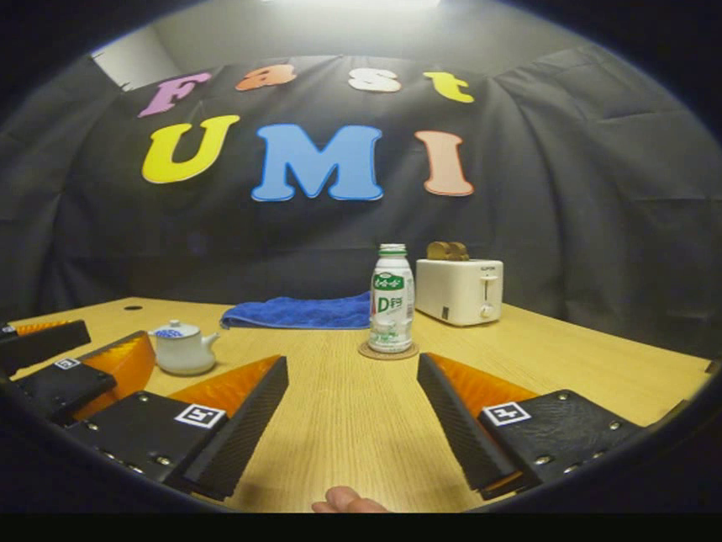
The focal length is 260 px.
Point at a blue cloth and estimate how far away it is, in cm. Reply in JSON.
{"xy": [291, 313], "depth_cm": 51.9}
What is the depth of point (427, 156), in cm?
64.2
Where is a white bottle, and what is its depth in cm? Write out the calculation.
Position in the image: (392, 275)
Edge pixels: (370, 297), (413, 299)
Size in the image = √((413 - 370)² + (299 - 297)²) = 43 px
Actual size ≈ 6.2 cm
Depth = focal length × actual size / size in the image = 260 × 6.2 / 43 = 37.5 cm
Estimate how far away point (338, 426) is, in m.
0.182
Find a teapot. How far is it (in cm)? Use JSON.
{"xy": [183, 349], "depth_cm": 24.5}
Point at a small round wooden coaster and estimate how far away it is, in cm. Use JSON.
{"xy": [366, 351], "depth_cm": 35.9}
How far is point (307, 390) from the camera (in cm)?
24.5
